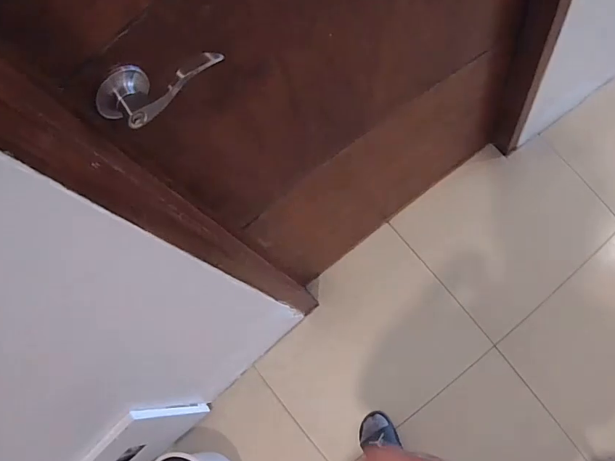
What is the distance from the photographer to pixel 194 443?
1254mm

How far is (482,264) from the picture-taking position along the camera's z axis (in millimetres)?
1240

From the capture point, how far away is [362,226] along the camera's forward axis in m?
1.290

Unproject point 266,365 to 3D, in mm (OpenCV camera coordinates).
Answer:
(-126, 394, 1278)

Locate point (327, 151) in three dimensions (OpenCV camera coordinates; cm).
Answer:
(3.5, -15.2, 85.6)

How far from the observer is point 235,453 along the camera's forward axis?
1234mm

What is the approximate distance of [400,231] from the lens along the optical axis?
1.318 metres

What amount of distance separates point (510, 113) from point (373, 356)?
84.4cm

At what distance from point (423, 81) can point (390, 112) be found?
94 millimetres

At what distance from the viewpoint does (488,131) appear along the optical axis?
1.296 m

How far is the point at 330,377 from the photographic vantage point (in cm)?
121.2

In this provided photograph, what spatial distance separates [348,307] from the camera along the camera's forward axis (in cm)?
126.9

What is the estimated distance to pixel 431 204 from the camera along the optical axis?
131.3 centimetres

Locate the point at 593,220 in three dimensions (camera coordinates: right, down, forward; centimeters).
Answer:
(87.0, -6.7, 118.1)
